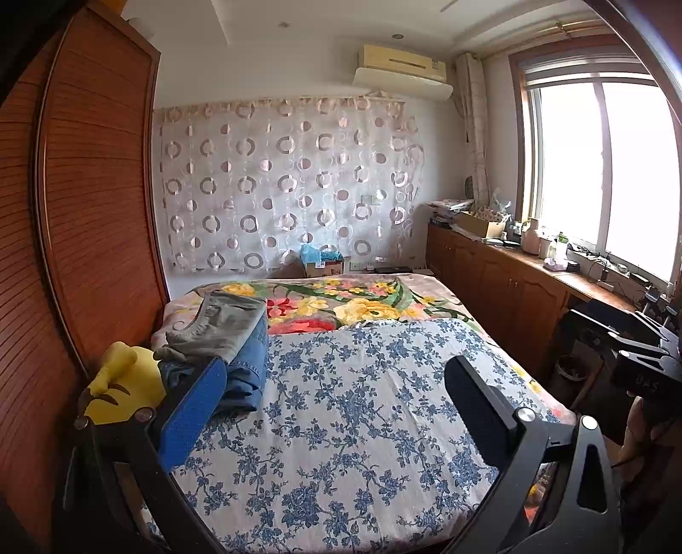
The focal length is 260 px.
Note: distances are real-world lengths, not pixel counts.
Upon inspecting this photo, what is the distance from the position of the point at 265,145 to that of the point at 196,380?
2.04 m

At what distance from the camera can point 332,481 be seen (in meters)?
0.26

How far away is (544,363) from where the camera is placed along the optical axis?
1.11 metres

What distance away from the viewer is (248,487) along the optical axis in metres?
0.24

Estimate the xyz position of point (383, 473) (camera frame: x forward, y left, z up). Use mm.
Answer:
(267, -63, -234)

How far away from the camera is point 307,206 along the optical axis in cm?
198.8

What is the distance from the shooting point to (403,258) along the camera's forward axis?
2.26 m

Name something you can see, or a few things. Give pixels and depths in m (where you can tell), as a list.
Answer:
- slatted wooden wardrobe (94, 213)
- bright flowered blanket (341, 303): 1.246 m
- wooden cabinet (512, 290): 1.359 m
- yellow plush toy (119, 384): 0.432 m
- blue-flowered sheet (362, 405): 0.384 m

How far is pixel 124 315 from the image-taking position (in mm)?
745

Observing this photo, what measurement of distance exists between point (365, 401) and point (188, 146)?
2.14 metres

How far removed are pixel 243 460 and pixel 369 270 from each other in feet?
6.48

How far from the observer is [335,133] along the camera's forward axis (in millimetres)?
1790

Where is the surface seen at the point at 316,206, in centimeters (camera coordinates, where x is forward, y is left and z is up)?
(200.0, 13.4, 63.2)

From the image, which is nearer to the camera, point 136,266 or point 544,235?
point 136,266

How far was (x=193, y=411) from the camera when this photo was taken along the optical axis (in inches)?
3.10

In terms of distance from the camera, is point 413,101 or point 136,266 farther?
point 413,101

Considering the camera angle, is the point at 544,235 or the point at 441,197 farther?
the point at 441,197

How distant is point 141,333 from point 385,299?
1.14 meters
